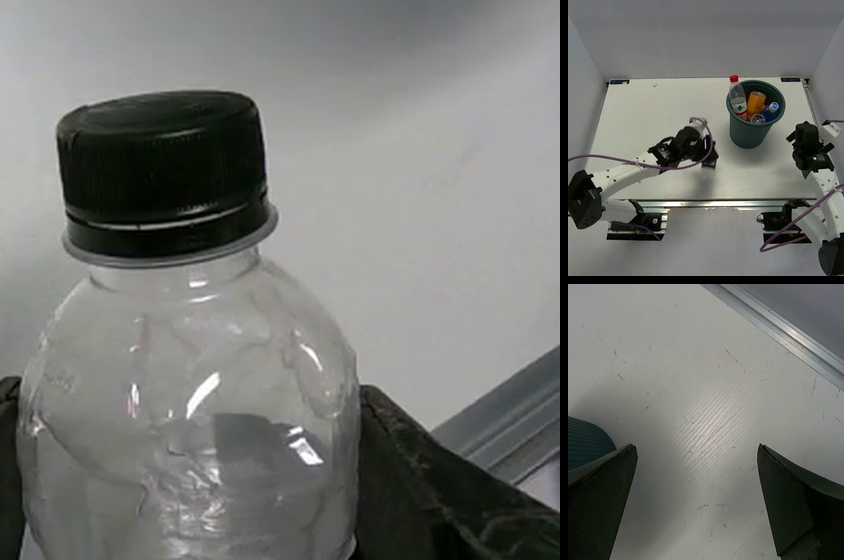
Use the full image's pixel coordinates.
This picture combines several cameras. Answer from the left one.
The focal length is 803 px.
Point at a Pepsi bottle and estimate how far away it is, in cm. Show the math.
Pixel: (196, 365)
Edge pixels: (18, 454), (360, 436)
Size in pixels = √((360 - 18)² + (454 - 436)²) = 342 px
Physical size ≈ 4.6 cm
Distance from the camera = focal length · physical size / size in pixels = 803 · 4.6 / 342 = 10.8 cm
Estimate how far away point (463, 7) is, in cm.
32.9
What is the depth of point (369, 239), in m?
0.320
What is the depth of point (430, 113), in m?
0.328
